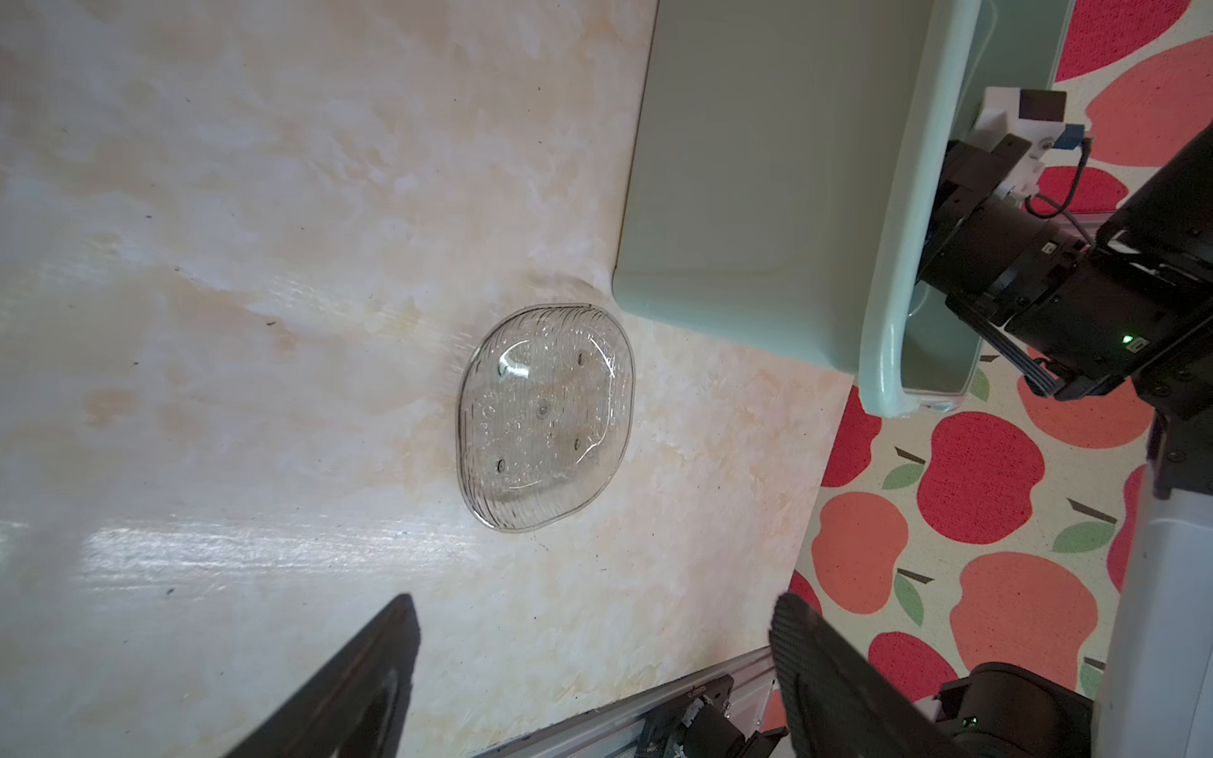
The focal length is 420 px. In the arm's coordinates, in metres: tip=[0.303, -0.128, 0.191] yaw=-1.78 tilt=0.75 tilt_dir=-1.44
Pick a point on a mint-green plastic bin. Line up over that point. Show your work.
Mint-green plastic bin: pixel (754, 163)
Going straight down, the gripper lands at: (368, 409)
Gap right in the picture ~ 0.177 m
Gap up in the picture ~ 0.120 m
Picture right, in the arm's axes = (cos(yaw), sin(yaw)) = (cos(-1.78), sin(-1.78)) = (-0.208, -0.978)
Picture up, in the arm's axes = (-sin(yaw), cos(yaw)) = (0.978, -0.208)
Move = gap right * picture right + gap up * picture up = 0.177 * (-0.208, -0.978) + 0.120 * (0.978, -0.208) = (0.081, -0.198) m
Goal = tip + move = (0.303, -0.128) + (0.081, -0.198) = (0.384, -0.326) m
Length of the move = sqrt(0.081**2 + (-0.198)**2) = 0.214 m
Lined up already (within 0.02 m)? 0.214 >= 0.02, so no
